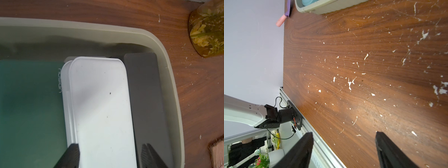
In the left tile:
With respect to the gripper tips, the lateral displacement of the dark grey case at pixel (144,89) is 0.05 m to the right.
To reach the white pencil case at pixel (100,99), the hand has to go left.
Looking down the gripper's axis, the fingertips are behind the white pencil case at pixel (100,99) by 0.06 m.
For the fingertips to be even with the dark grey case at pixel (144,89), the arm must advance 0.10 m.
